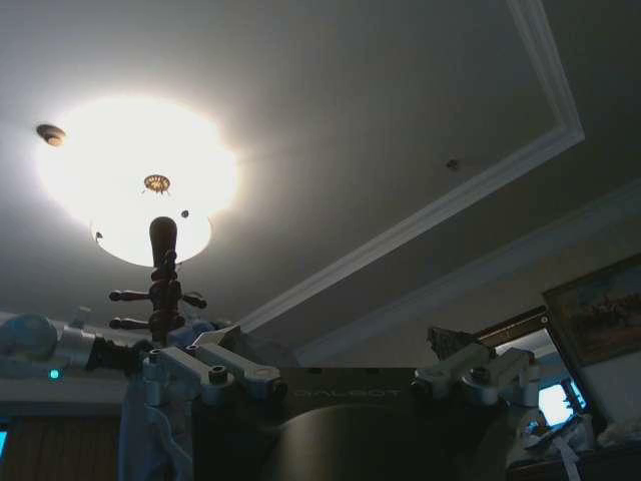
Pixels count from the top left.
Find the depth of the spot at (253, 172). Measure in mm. 2319 millimetres
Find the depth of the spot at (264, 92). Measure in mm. 1891 millimetres
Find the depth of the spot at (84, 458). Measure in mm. 4378 millimetres
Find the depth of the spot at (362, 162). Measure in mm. 2433 millimetres
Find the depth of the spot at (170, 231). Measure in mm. 1173 millimetres
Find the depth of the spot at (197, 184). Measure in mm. 2308 millimetres
